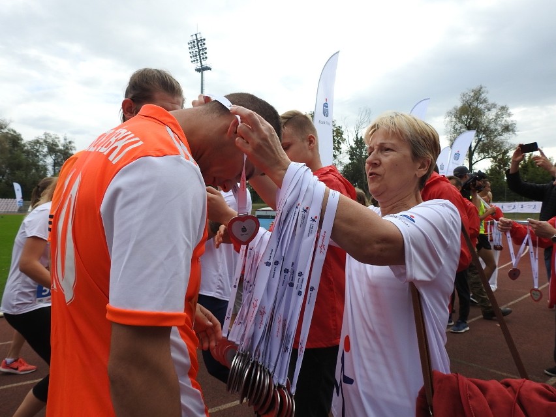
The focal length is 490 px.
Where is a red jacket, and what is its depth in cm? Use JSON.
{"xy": [329, 278], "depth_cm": 179.5}
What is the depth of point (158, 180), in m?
1.055
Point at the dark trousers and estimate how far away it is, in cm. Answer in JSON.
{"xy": [35, 340], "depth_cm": 232.3}
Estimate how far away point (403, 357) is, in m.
1.404
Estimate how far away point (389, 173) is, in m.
1.566
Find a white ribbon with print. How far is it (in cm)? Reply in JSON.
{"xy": [314, 278], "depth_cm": 126.8}
